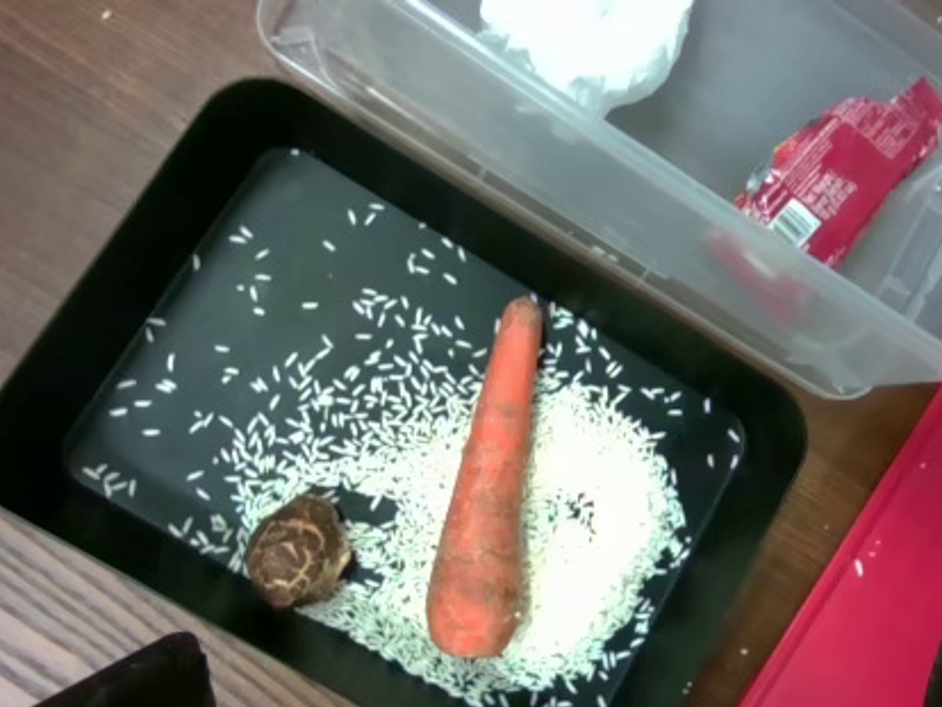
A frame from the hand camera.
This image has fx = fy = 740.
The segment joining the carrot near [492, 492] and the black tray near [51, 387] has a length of 16.7 centimeters.
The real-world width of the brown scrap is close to 3.8 centimeters.
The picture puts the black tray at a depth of 26.9 centimeters.
